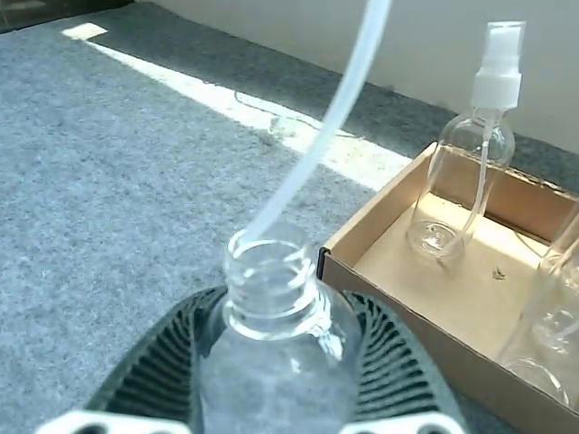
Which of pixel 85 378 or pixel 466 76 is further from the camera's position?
pixel 466 76

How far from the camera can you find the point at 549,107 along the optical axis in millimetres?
378

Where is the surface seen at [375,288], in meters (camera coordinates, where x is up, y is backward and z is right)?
(-0.036, -0.210, 0.044)

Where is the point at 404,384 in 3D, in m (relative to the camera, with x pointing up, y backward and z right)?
(-0.034, -0.084, 0.024)

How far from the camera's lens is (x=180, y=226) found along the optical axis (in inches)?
11.54

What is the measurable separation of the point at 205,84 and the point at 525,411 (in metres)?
0.41

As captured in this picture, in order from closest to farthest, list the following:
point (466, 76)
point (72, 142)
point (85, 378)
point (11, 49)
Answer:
point (85, 378)
point (72, 142)
point (466, 76)
point (11, 49)

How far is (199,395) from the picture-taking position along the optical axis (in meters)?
0.09

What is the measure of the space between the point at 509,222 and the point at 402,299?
11.7 centimetres

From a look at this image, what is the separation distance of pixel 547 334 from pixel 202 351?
219 mm

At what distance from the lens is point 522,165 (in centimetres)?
36.5

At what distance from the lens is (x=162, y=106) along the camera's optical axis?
422mm

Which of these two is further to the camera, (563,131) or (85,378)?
(563,131)

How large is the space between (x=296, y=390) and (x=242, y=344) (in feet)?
0.06

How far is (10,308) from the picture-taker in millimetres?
240

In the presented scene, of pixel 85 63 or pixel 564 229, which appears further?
pixel 85 63

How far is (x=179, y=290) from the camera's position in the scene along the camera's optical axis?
25.3 cm

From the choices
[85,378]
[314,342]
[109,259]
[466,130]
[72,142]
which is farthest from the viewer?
[72,142]

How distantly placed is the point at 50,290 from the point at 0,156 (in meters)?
0.17

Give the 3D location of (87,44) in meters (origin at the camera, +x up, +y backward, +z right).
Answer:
(0.219, -0.534, -0.256)

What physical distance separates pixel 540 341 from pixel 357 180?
0.564 feet

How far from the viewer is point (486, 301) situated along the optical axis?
252 millimetres

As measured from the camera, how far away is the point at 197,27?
0.59m
